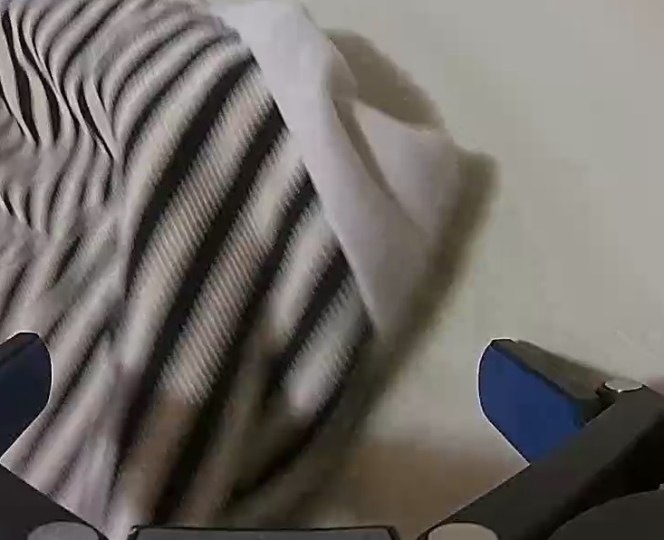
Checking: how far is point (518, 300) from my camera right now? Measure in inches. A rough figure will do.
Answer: 6 inches
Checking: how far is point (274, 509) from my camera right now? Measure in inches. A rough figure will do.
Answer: 6 inches
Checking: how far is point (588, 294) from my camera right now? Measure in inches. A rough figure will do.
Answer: 6 inches
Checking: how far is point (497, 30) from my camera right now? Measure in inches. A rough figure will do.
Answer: 7 inches
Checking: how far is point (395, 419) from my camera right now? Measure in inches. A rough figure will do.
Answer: 7 inches
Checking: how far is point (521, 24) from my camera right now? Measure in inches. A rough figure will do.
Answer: 7 inches
